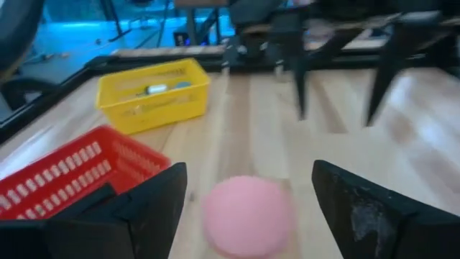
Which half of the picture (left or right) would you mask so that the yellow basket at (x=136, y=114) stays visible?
Right.
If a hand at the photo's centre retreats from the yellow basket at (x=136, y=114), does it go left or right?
Right.
